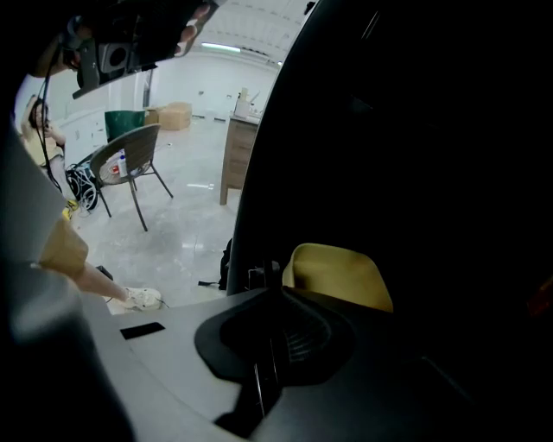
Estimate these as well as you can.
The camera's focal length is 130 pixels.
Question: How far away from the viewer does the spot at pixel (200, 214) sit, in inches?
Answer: 41.8 inches

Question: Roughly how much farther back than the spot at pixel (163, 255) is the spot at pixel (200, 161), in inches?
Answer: 37.8 inches

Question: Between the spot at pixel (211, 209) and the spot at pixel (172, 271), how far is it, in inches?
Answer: 25.3 inches

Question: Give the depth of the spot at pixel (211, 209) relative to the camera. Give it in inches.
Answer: 45.0 inches

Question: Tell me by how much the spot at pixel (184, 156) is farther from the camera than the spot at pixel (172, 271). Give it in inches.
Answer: 37.7 inches

